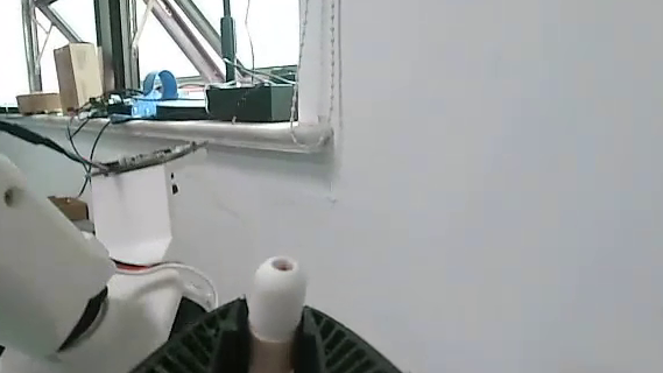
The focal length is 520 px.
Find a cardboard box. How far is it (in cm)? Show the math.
Position in the image: (76, 72)
Edges: (57, 79), (102, 73)
Apparent span = √((102 - 57)² + (79 - 73)²) = 45 px
Real span ≈ 12.4 cm
Depth = focal length · real span / apparent span = 520 · 12.4 / 45 = 143.3 cm
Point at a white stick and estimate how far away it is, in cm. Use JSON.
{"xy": [276, 286], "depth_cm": 11.5}
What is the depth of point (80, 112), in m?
1.288
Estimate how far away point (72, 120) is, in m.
1.279
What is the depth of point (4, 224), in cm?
13.4
